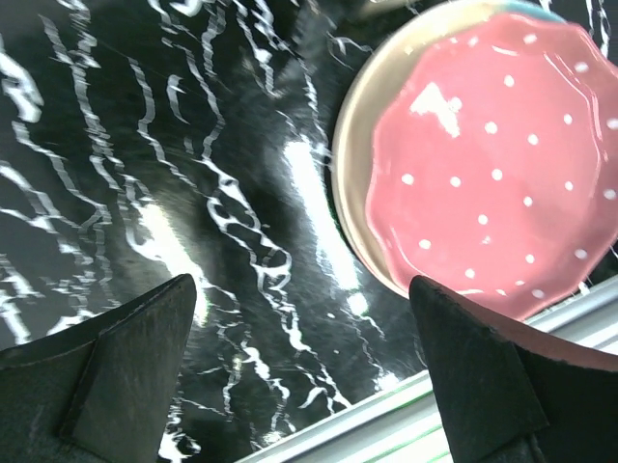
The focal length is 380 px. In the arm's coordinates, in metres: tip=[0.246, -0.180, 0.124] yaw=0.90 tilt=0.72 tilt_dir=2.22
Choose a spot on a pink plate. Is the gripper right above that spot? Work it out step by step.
Pink plate: at (492, 202)
Spot straight below the gripper: (272, 234)
Error right in the image: about 0.147 m
Error up in the image: about 0.024 m
Image right, in the arm's axes = (cos(yaw), sin(yaw)) = (cos(0.90), sin(0.90)) = (0.622, 0.783)
Image up, in the arm's axes = (-sin(yaw), cos(yaw)) = (-0.783, 0.622)
Move = error right * image right + error up * image up = 0.147 * (0.622, 0.783) + 0.024 * (-0.783, 0.622) = (0.073, 0.130) m
Target = tip + move = (0.246, -0.180) + (0.073, 0.130) = (0.319, -0.050) m
Length of the move = sqrt(0.073^2 + 0.130^2) = 0.149 m
Lined up (within 0.02 m)? 0.149 >= 0.02, so no
